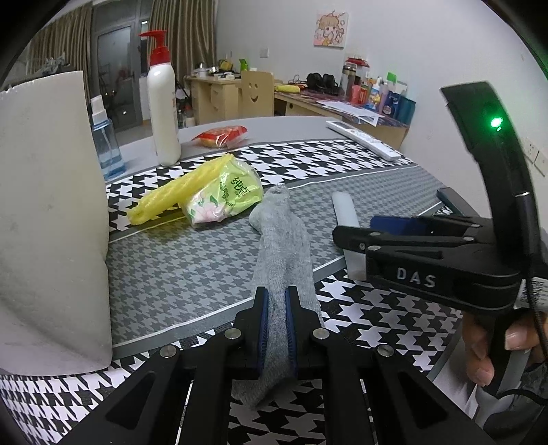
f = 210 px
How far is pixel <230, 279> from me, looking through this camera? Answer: 0.151 m.
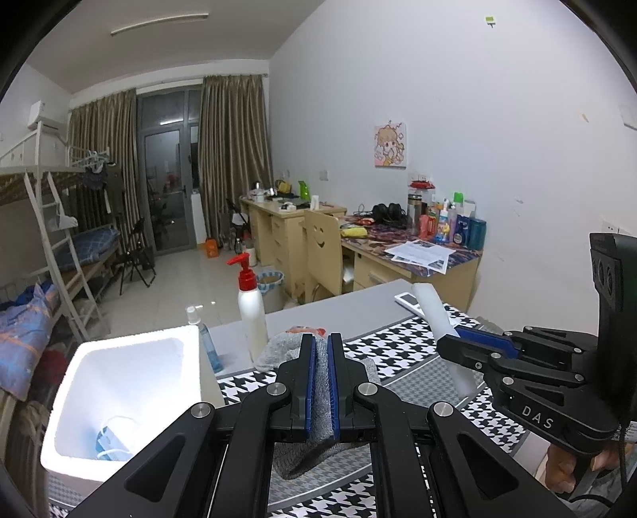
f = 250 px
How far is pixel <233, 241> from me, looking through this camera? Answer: 3.273 m.
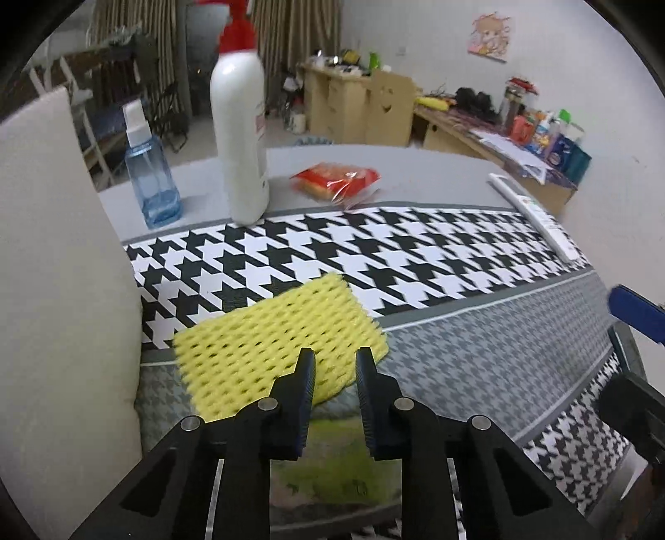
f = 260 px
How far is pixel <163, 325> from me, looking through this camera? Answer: 0.148 m.
